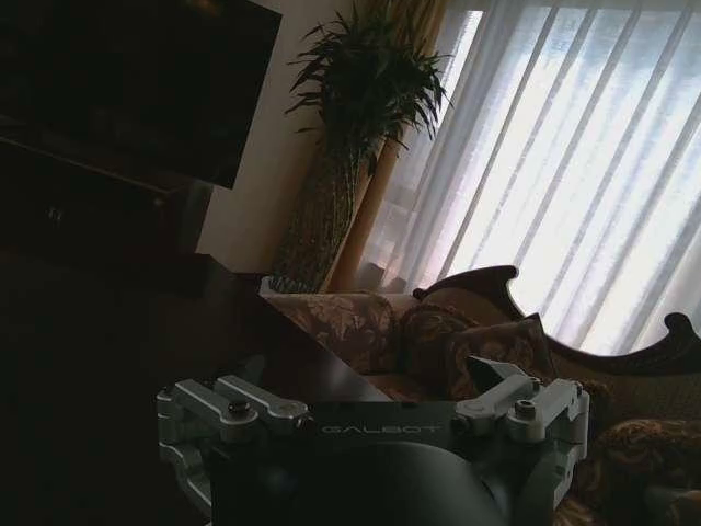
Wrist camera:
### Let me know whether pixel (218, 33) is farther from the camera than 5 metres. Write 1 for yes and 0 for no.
0

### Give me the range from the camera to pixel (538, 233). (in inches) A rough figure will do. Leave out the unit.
87

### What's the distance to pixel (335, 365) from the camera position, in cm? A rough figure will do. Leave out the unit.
59

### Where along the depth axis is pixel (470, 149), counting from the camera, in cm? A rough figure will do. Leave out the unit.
246

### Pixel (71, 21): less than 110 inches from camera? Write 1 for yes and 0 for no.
1

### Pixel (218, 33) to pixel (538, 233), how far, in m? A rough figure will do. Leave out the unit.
1.91

